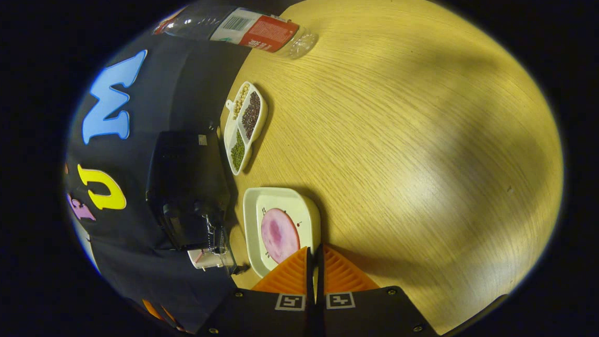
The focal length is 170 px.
Measured in 3D, the distance from point (278, 63) to point (227, 146) is 20.9 centimeters.
The depth at point (324, 280) is 7.9 centimeters.
Of the two, point (291, 214) and point (278, 63), the one nearest the camera is point (291, 214).
